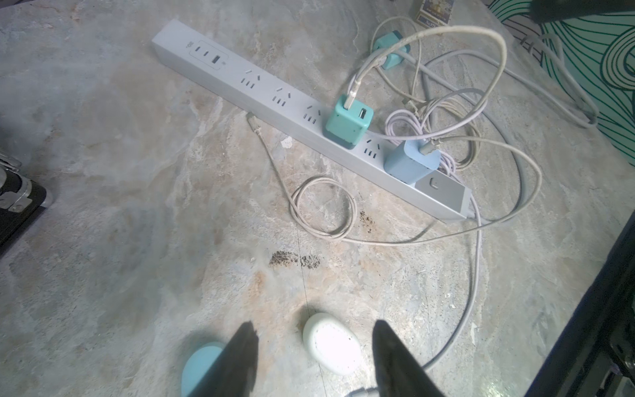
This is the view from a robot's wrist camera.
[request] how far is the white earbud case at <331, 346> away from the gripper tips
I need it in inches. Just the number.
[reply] 5.4
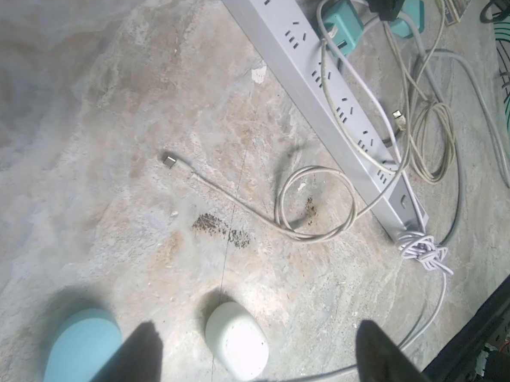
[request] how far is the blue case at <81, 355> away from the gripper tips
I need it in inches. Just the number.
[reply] 6.1
